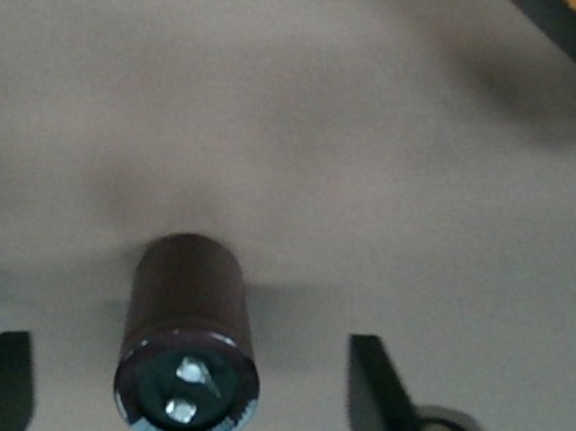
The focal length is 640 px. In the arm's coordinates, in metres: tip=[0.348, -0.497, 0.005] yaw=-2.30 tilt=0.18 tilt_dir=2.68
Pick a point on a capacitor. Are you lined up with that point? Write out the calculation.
Capacitor: at (188, 337)
Going straight down, the gripper lands at: (190, 347)
Offset right in the image ≈ 0.001 m
Offset up in the image ≈ 0.032 m
Image right, in the arm's axes = (cos(yaw), sin(yaw)) = (cos(-2.30), sin(-2.30)) = (-0.666, -0.746)
Image up, in the arm's axes = (-sin(yaw), cos(yaw)) = (0.746, -0.666)
Move = offset right * image right + offset up * image up = 0.001 * (-0.666, -0.746) + 0.032 * (0.746, -0.666) = (0.023, -0.022) m
New position = tip + move = (0.348, -0.497) + (0.023, -0.022) = (0.371, -0.519) m
Length of the move = sqrt(0.023^2 + (-0.022)^2) = 0.032 m
Lined up (within 0.02 m)? 0.032 >= 0.02, so no
